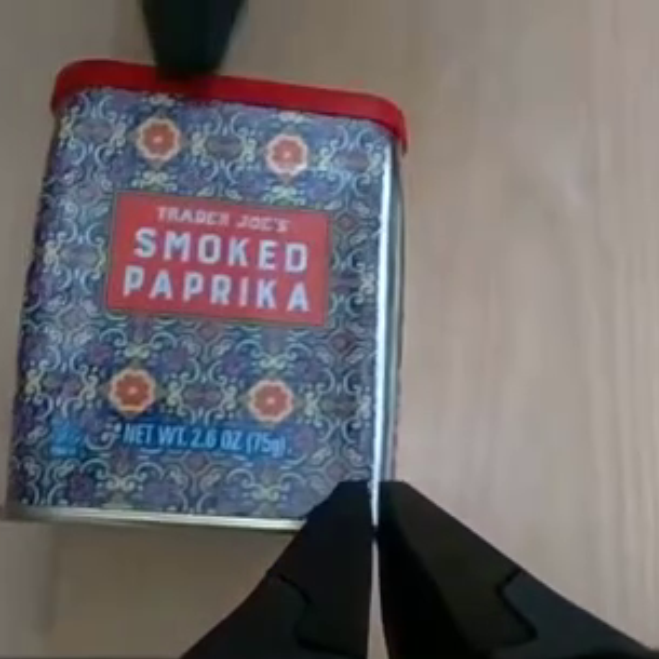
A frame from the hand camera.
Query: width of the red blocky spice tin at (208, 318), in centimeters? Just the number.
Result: 5.8
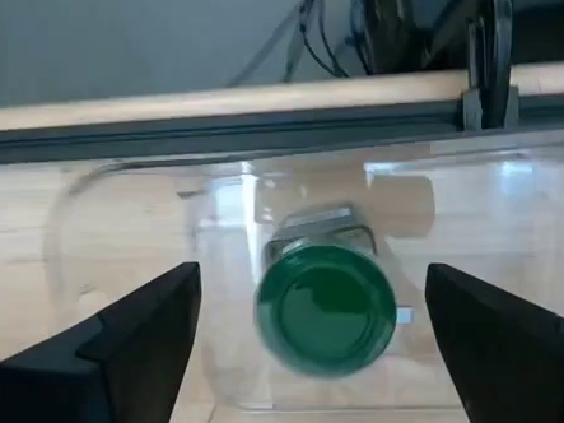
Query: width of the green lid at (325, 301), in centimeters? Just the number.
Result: 4.4
